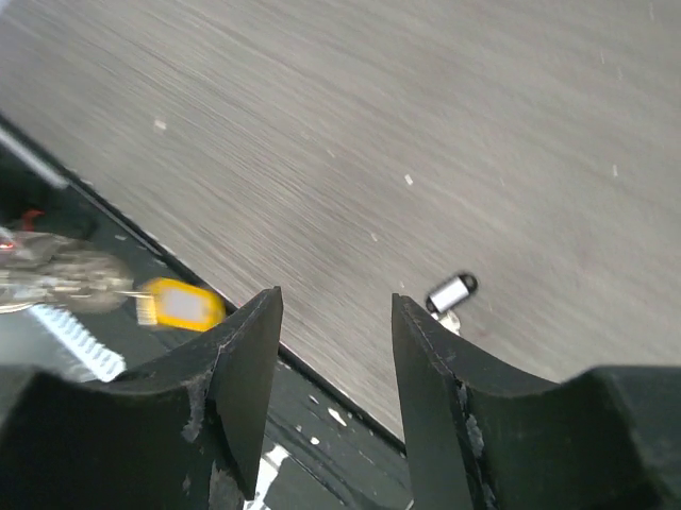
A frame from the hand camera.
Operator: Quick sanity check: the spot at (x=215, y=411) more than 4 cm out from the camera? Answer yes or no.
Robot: yes
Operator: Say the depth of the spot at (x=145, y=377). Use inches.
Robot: approx. 2.9 in
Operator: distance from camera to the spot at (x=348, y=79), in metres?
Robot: approx. 0.414 m
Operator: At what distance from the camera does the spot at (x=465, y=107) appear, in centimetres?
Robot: approx. 38.5 cm
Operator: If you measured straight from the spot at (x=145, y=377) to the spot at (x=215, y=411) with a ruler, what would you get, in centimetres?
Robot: approx. 1.4 cm
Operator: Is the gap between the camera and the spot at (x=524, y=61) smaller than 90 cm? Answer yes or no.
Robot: yes
